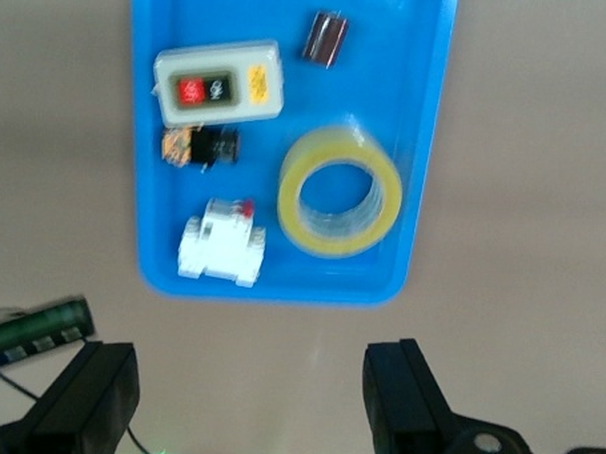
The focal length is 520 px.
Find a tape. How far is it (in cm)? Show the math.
Location: (346, 233)
Edge pixels: (340, 127), (340, 256)
Span in the image = 256 − 127 = 129 px
Real span ≈ 12.0 cm
Distance from the camera = focal length × real span ÷ span in the image = 520 × 12.0 ÷ 129 = 48.4 cm
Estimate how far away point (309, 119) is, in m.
0.482
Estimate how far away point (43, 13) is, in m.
0.440
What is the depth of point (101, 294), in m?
0.546
